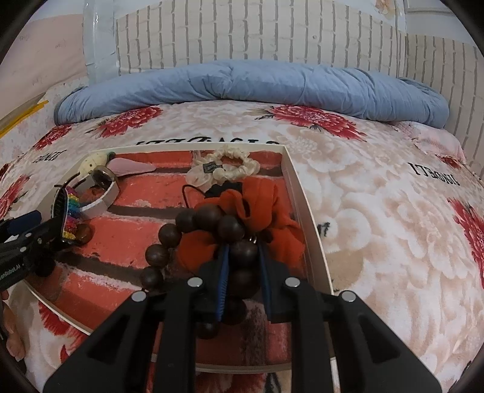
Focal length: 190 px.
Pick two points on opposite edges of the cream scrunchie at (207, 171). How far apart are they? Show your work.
Real size ~ 8.3 cm
Opposite edges: (186, 180), (248, 156)
Apparent size = sqrt((248 - 186)**2 + (180 - 156)**2) = 66 px
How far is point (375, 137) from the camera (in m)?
0.392
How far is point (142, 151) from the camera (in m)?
0.241
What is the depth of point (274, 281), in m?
0.078
